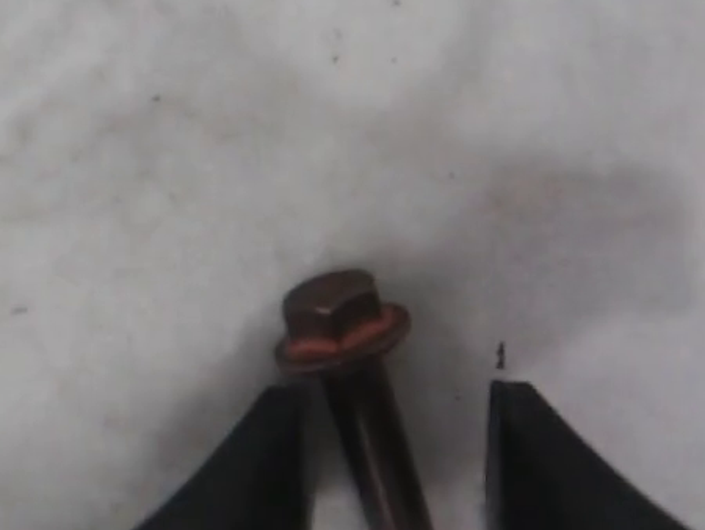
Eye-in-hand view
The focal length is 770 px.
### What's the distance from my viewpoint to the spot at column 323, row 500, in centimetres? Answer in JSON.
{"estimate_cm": 12.1}

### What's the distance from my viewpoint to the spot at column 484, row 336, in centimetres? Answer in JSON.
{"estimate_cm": 12.1}

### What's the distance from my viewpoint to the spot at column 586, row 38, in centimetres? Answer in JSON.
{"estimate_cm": 11.6}

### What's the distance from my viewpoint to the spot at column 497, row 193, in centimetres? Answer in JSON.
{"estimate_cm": 11.7}

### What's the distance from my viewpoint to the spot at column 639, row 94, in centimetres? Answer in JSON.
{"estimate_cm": 11.9}

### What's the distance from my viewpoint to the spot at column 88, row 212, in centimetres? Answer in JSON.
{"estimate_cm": 10.8}

